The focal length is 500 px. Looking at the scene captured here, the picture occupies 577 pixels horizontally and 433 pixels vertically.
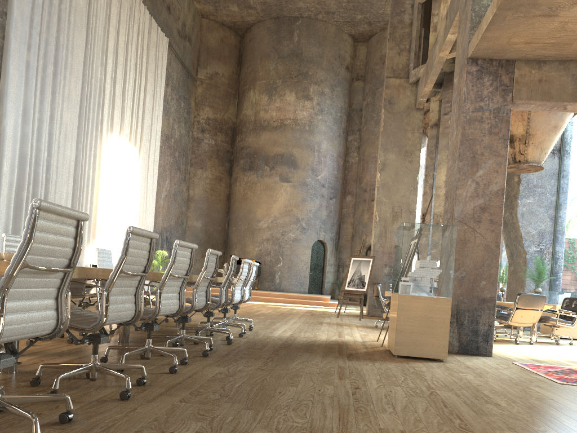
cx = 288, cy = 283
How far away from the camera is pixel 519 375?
5.01 meters

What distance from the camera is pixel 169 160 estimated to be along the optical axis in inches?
720

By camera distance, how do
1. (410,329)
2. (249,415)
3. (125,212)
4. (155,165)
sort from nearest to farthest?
(249,415), (410,329), (125,212), (155,165)

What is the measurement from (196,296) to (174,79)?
52.1 ft

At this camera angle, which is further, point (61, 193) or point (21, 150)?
point (61, 193)

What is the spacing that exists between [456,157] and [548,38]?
165 cm

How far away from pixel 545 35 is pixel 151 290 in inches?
571

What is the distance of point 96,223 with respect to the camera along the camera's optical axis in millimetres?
12808

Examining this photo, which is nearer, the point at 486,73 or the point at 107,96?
the point at 486,73

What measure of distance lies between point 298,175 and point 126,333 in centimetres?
1594

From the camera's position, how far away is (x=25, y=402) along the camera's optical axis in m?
2.27

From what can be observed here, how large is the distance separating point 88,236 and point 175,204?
7.09 m

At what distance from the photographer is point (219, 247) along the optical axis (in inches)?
861

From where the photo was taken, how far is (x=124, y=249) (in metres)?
2.87

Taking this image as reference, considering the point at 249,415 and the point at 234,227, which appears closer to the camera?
the point at 249,415

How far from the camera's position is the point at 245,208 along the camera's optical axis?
68.3 feet

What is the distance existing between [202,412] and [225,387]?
682 millimetres

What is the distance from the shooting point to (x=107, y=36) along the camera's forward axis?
1278 centimetres

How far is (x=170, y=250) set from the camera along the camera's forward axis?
1915 centimetres

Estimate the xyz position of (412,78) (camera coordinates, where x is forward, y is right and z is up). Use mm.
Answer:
(13124, 3293, 5426)

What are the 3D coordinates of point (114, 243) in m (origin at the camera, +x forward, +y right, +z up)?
(13.92, -4.89, 1.11)

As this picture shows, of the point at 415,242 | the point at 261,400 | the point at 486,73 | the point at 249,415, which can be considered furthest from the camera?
the point at 415,242

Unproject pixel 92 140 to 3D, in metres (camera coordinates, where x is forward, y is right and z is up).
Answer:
(12.34, -4.89, 3.57)
